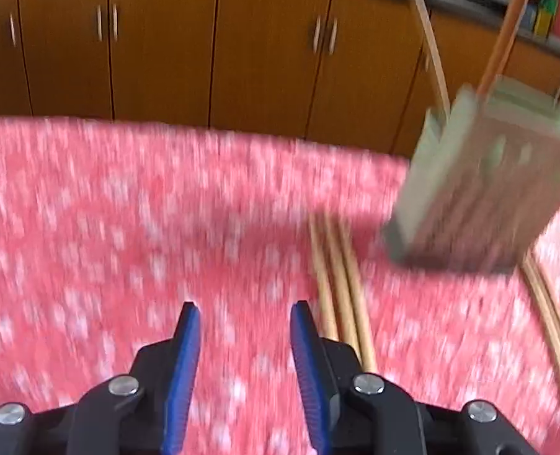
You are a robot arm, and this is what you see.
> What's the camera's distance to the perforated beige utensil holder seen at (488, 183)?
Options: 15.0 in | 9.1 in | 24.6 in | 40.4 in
9.1 in
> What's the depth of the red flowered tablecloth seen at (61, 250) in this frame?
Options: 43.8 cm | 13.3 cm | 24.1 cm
24.1 cm
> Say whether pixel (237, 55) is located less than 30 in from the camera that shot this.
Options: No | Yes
No
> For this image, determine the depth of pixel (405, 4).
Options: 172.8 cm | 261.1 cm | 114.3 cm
114.3 cm
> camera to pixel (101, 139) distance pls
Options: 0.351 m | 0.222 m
0.351 m
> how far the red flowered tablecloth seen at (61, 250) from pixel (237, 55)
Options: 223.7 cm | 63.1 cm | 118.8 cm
118.8 cm
